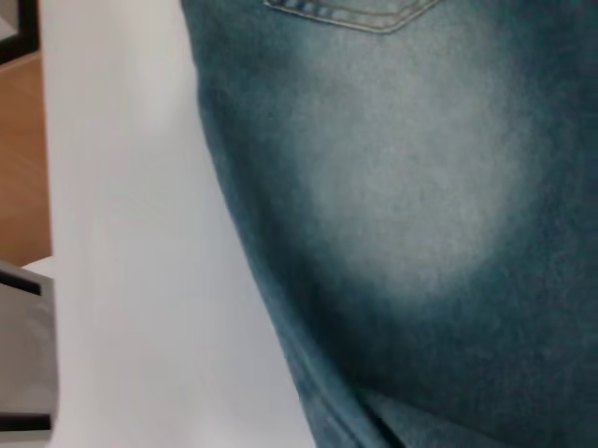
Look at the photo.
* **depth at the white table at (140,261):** 0.253 m
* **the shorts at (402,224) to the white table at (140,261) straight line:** 0.116 m
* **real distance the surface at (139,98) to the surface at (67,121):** 0.040 m
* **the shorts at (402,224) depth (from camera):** 0.232 m
